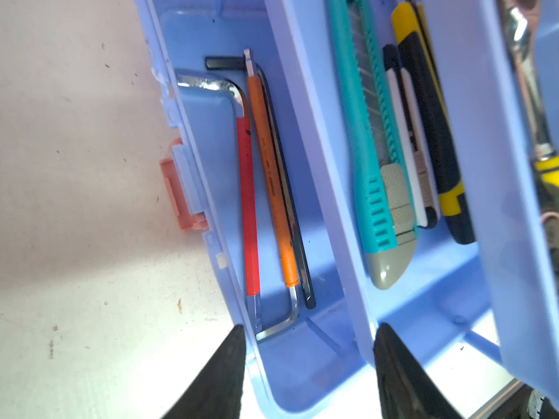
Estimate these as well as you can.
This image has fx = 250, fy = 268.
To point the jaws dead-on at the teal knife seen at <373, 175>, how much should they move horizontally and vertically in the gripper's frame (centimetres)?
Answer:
right by 3.1cm, up by 4.6cm
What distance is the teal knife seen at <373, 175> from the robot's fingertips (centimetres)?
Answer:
roughly 7.2cm
